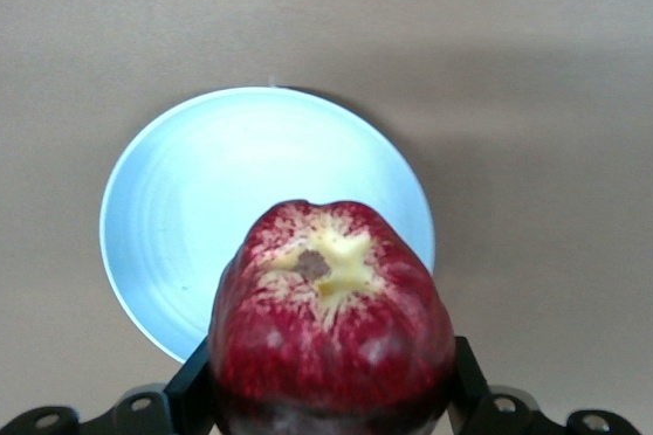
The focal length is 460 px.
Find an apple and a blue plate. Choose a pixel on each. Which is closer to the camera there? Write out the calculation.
Apple: pixel (330, 342), depth: about 9.4 cm
Blue plate: pixel (232, 152), depth: about 27.1 cm
Compare the depths: 9.4 < 27.1
Answer: apple
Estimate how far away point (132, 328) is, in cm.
31.7
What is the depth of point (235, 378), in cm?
9.8
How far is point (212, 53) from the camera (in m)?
0.259
